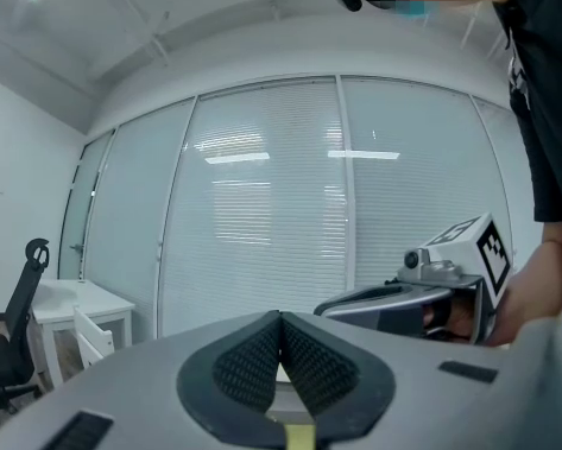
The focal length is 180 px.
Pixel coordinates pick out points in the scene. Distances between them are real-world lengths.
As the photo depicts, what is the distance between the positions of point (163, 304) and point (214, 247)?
21.07 inches

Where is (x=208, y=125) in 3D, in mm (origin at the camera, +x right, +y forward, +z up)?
(-522, 1139, 722)

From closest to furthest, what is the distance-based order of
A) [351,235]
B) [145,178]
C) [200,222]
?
[351,235] < [200,222] < [145,178]

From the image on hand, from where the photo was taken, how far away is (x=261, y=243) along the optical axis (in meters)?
0.93

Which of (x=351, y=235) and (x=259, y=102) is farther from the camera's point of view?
(x=259, y=102)

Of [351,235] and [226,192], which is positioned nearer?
[351,235]

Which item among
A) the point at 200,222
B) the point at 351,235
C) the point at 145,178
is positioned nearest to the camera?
the point at 351,235

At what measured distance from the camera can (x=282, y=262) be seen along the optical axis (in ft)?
2.95

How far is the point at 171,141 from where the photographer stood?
3.851 feet

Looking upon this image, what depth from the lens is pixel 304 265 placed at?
880mm

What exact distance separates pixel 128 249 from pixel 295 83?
1.71m

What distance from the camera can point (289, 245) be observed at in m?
0.91

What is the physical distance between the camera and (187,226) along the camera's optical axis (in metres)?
1.02

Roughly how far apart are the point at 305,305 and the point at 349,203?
56.7 centimetres

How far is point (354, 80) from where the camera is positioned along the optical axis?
3.339 ft

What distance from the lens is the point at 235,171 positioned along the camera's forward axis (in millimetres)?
1032

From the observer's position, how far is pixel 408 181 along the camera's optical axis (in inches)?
33.77

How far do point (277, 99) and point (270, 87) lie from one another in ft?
0.50

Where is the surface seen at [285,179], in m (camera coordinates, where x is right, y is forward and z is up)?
(0.027, 0.973, 0.251)

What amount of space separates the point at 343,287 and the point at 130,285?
1409 mm

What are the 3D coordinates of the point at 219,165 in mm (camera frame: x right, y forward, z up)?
(-388, 1060, 375)

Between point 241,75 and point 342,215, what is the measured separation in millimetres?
1338

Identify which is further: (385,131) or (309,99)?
(309,99)
